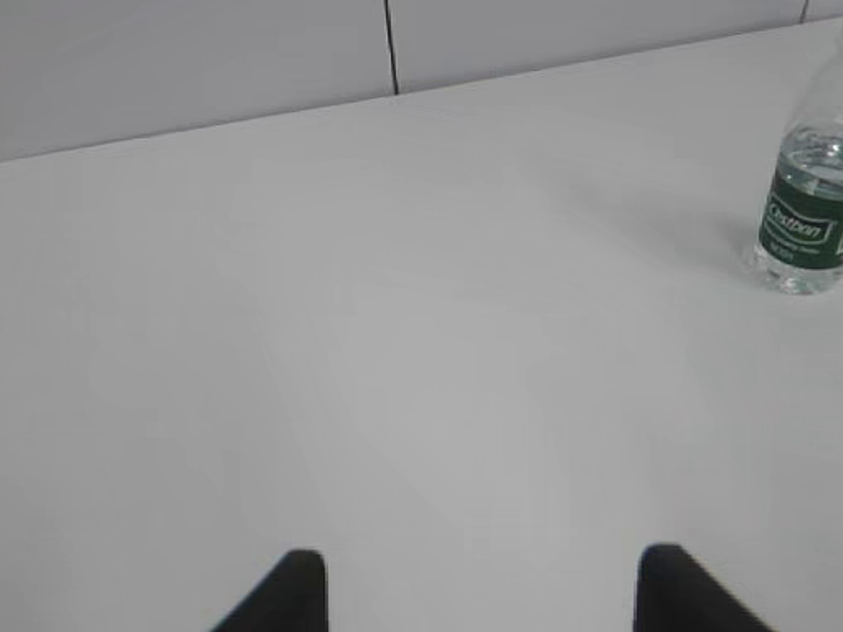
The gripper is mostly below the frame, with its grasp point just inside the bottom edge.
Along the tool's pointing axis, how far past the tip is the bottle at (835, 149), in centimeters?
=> 37.1 centimeters
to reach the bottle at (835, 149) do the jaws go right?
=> yes
